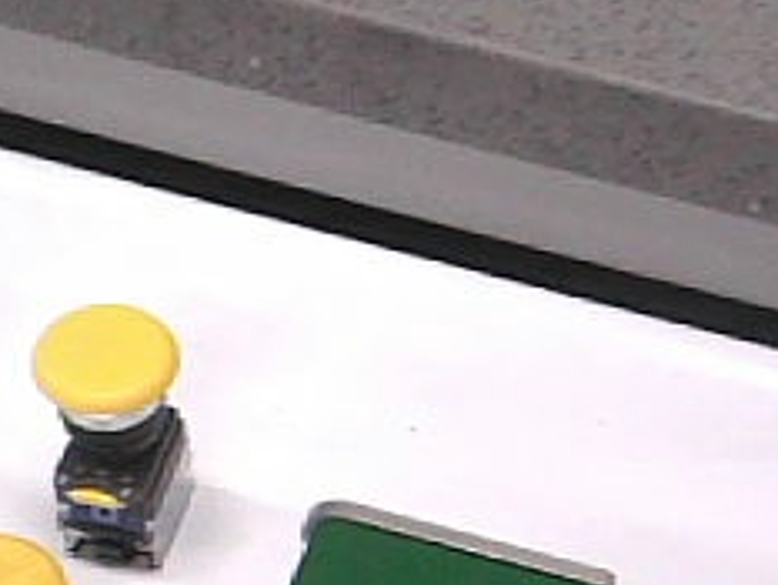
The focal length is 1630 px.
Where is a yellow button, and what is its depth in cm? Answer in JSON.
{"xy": [105, 362], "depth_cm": 43.2}
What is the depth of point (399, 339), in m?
0.549
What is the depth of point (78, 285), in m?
0.550
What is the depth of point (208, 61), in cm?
53.1
